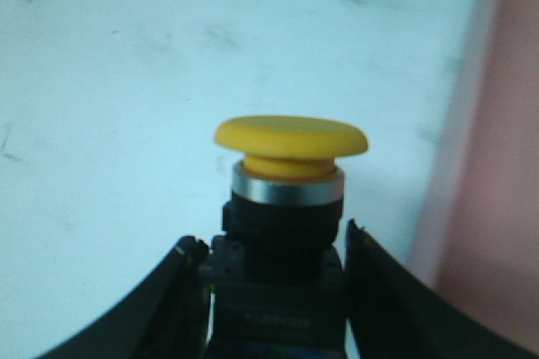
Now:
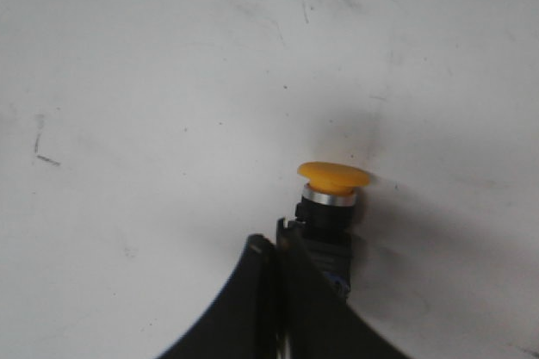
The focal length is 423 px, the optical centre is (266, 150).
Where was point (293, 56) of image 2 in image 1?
[192, 79]
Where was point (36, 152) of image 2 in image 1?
[3, 151]
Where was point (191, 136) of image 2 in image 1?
[118, 137]
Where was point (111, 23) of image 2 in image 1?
[66, 58]
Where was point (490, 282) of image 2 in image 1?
hidden
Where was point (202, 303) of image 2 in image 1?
[120, 265]
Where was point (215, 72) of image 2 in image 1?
[137, 91]
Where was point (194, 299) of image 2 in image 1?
[114, 261]
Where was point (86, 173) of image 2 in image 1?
[39, 166]
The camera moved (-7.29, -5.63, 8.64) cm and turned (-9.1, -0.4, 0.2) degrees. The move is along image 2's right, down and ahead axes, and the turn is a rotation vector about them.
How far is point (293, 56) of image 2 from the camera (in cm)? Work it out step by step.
Same point in image 1: (192, 79)
Lens distortion: small
Corrected for the turn = (192, 79) rotated by (9.1, 0.4, -0.2) degrees = (192, 8)
Parallax in x = 192 − 293 = -101 px
Pixels from centre = 192 − 266 = -74 px
Depth = (focal length × move right − pixels from centre × move ahead) ÷ parallax = (423 × (-7.29) − (-74) × 8.64) ÷ (-101) = (-3083.67 − (-639.36)) ÷ (-101) = -2444.31 ÷ (-101) = 24.2 cm
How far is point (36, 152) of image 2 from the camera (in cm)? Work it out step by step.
Same point in image 1: (3, 151)
Lens distortion: small
Corrected for the turn = (3, 151) rotated by (9.1, 0.4, -0.2) degrees = (4, 84)
Parallax in y = 84 − 152 = -68 px
Pixels from centre = 84 − 150 = -66 px
Depth = (focal length × move down − pixels from centre × move ahead) ÷ parallax = (423 × (-5.63) − (-66) × 8.64) ÷ (-68) = (-2381.49 − (-570.24)) ÷ (-68) = -1811.25 ÷ (-68) = 26.6 cm
